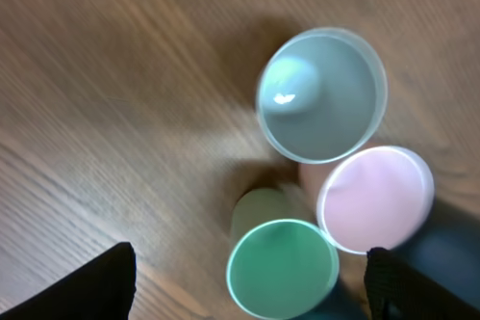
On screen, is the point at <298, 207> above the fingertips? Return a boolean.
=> True
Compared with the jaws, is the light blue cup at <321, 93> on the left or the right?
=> Right
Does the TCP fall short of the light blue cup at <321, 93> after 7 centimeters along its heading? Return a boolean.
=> True
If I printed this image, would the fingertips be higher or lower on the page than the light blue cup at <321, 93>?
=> Lower
